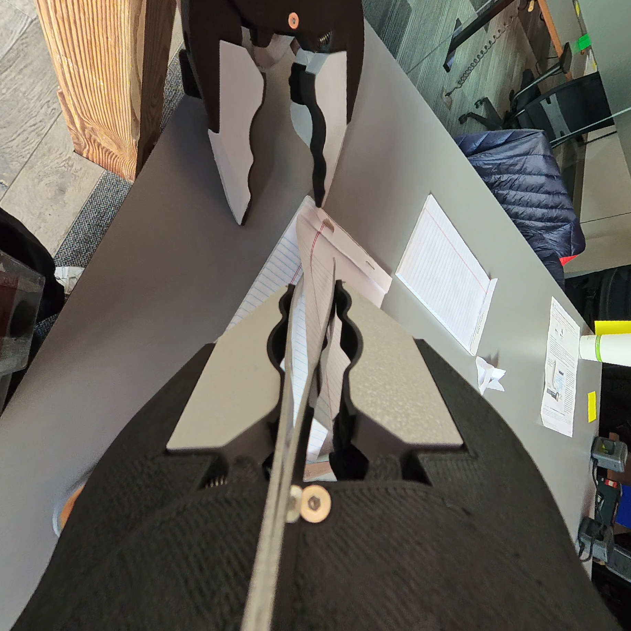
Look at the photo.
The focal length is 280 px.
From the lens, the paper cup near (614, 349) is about 66.6 centimetres away.
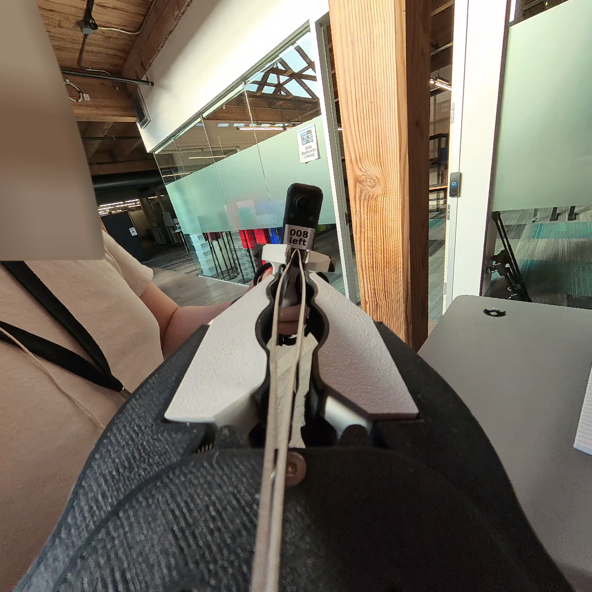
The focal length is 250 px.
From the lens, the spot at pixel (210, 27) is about 246.1 centimetres away.
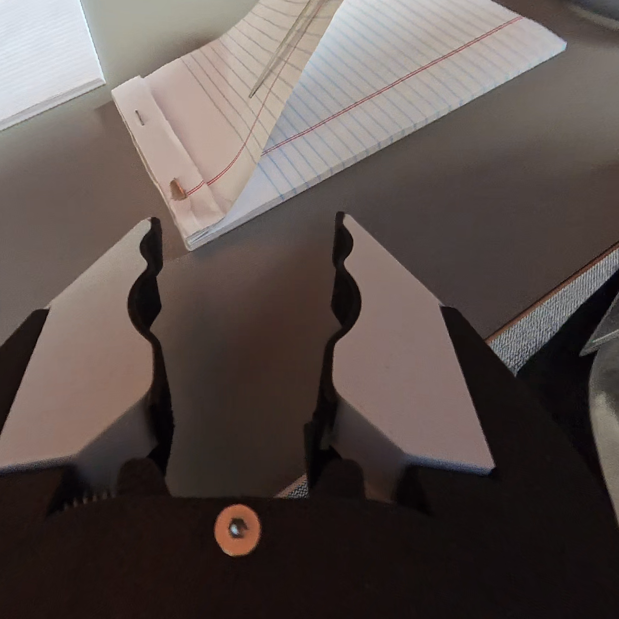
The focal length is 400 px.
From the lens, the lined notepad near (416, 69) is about 19.9 centimetres away.
